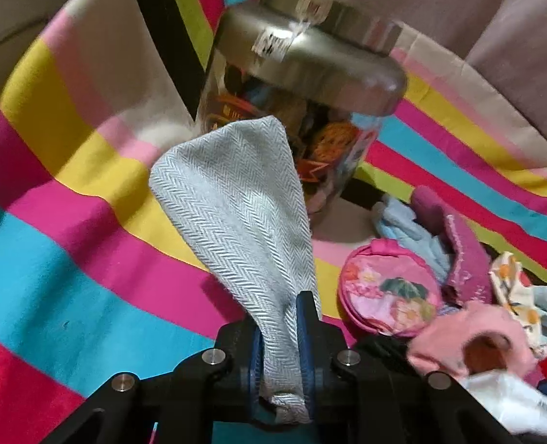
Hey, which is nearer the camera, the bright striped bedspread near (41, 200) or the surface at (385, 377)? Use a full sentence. Looking at the bright striped bedspread near (41, 200) and the surface at (385, 377), the camera sits closer to the surface at (385, 377).
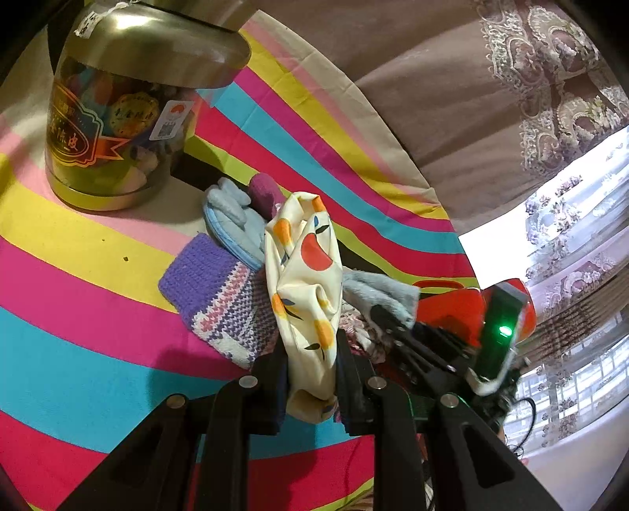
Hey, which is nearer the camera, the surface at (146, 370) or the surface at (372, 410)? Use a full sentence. Looking at the surface at (146, 370) and the surface at (372, 410), the camera sits closer to the surface at (372, 410).
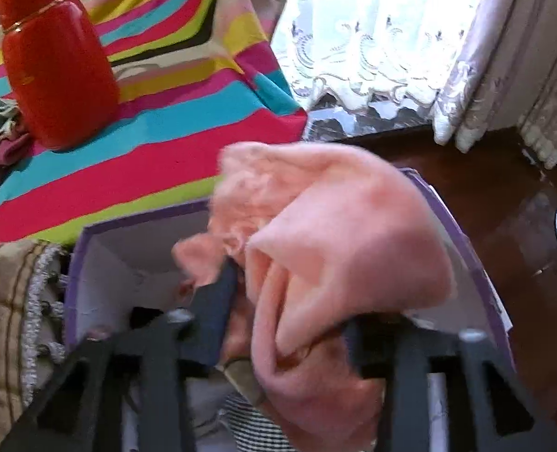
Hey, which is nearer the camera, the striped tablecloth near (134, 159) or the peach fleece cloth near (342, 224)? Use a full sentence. Looking at the striped tablecloth near (134, 159) and the peach fleece cloth near (342, 224), the camera sits closer to the peach fleece cloth.
